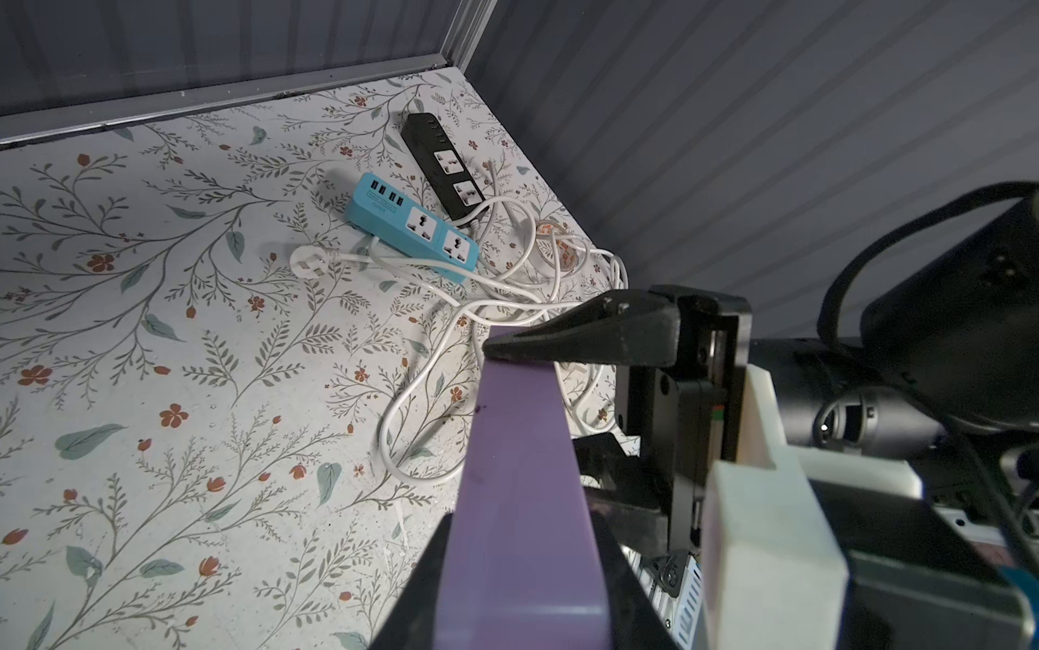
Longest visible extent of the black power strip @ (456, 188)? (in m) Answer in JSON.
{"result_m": 0.154}
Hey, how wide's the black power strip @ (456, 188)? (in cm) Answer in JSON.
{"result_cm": 5.7}
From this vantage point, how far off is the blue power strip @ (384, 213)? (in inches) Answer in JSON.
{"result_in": 16.3}
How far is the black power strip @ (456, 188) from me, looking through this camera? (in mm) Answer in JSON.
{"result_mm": 505}
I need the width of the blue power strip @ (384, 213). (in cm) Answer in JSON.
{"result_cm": 5.8}
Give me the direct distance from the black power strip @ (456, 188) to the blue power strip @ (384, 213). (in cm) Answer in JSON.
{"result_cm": 12.7}
